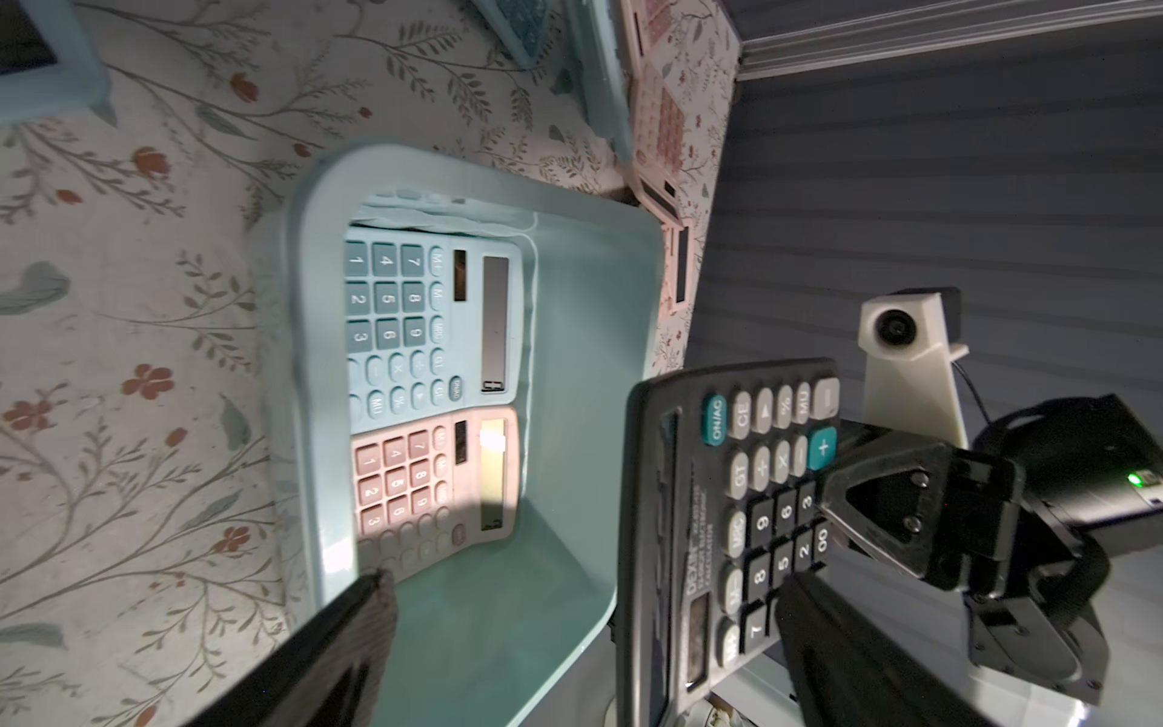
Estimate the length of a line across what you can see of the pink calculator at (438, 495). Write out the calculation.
True span ≈ 11.4 cm
Endpoints: (433, 416), (443, 558)
Span in the image = √((443 − 433)² + (558 − 416)²) = 142 px
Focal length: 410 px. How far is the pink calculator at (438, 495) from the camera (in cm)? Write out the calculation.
Distance = focal length × true span / span in the image = 410 × 11.4 / 142 = 32.9 cm
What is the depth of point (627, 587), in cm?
13.0
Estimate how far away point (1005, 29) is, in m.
0.510
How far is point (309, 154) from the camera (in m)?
0.224
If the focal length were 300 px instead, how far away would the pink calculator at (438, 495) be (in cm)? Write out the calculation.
Distance = focal length × true span / span in the image = 300 × 11.4 / 142 = 24.1 cm
